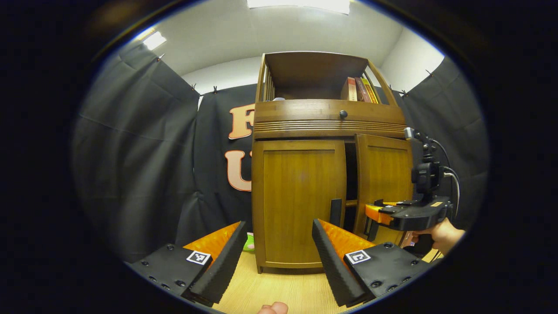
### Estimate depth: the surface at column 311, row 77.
That's 72.0cm.

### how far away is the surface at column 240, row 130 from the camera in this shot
Looks like 95.4cm.

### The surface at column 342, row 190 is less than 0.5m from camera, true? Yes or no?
Yes

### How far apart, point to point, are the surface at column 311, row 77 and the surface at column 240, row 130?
I'd say 63.4cm.

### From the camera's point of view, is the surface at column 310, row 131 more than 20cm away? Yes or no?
Yes

